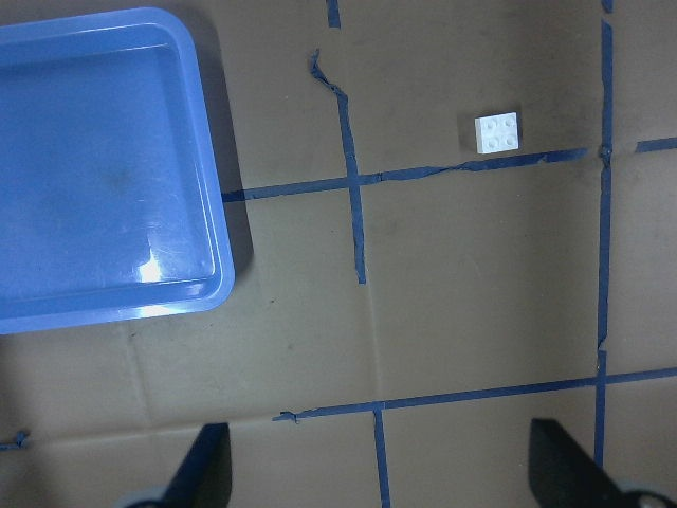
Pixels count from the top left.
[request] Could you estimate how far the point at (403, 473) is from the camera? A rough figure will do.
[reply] 549mm
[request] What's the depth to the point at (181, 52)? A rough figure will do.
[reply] 403mm
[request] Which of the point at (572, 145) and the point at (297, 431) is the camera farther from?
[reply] the point at (297, 431)
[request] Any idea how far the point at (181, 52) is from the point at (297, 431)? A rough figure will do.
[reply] 390mm
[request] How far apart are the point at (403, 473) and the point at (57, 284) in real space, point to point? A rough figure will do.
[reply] 416mm
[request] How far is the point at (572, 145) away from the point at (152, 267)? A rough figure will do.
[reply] 417mm
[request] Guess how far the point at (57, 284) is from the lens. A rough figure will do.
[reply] 488mm
